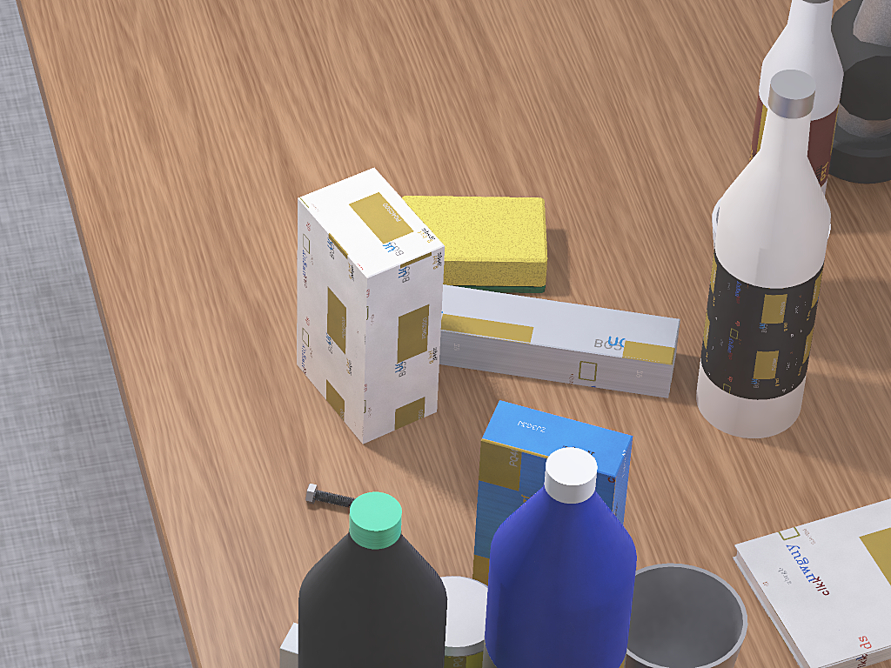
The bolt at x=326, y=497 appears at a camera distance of 7.8 feet.
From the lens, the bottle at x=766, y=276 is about 7.7 feet away.
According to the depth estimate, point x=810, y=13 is 8.1 feet from the camera.
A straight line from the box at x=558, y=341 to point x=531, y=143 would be 0.8 feet long.
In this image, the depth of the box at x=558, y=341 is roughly 8.1 feet.
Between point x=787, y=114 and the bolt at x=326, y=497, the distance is 1.4 feet.
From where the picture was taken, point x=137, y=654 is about 11.1 feet away.
